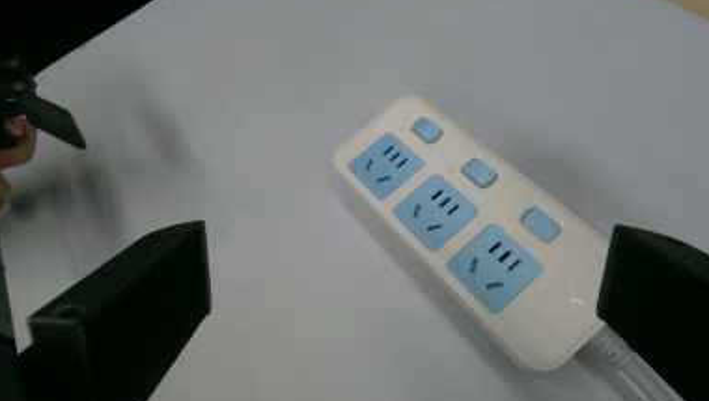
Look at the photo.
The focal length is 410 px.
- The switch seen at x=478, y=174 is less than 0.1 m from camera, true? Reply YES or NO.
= NO.
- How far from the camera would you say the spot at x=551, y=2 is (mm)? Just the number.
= 291
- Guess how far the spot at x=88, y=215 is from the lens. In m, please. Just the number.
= 0.324
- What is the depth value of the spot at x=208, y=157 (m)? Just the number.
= 0.316
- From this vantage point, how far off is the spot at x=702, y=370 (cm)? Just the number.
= 6.8
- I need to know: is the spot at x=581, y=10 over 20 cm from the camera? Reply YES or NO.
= YES.
